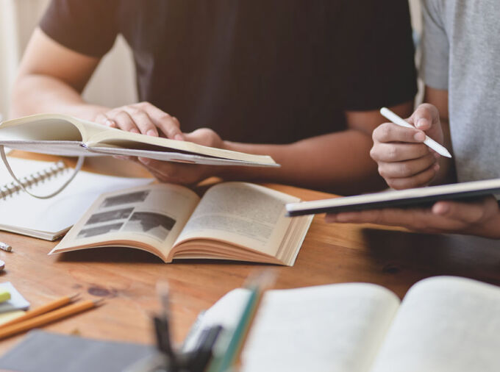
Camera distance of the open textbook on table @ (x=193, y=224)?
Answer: About 98.6 cm.
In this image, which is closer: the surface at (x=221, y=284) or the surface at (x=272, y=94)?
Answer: The surface at (x=221, y=284) is nearer the lens.
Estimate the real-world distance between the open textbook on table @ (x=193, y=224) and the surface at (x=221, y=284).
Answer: Somewhere around 10.7 cm.
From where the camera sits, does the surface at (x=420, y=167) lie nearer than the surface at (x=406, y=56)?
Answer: yes
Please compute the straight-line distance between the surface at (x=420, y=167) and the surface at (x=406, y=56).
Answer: It's about 38.3 cm.
